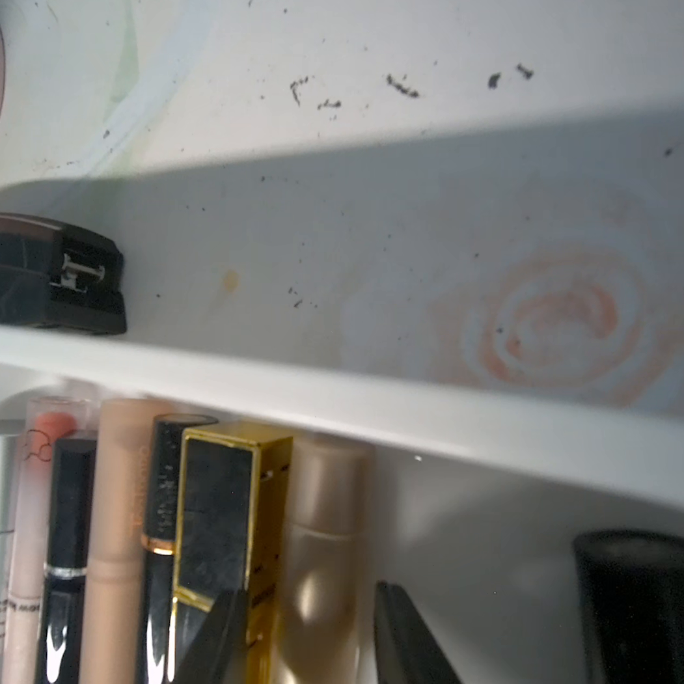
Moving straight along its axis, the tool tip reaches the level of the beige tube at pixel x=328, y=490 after 0.9 cm.
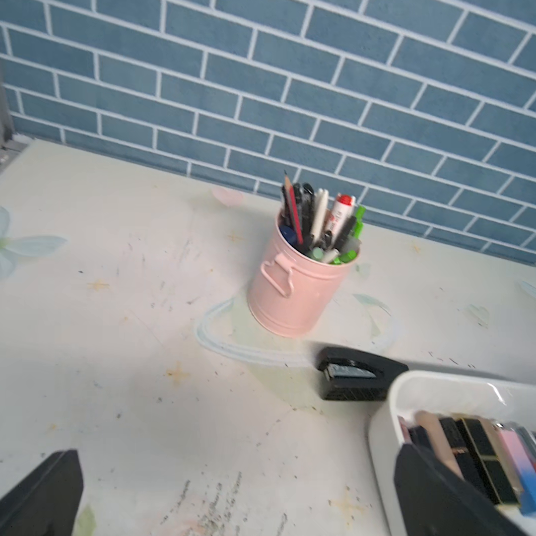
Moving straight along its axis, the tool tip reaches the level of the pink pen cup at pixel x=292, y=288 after 22.8 cm.
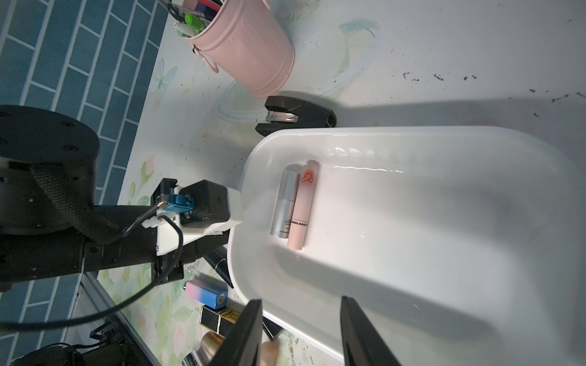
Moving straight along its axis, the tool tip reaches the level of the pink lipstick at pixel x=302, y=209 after 14.1 cm.
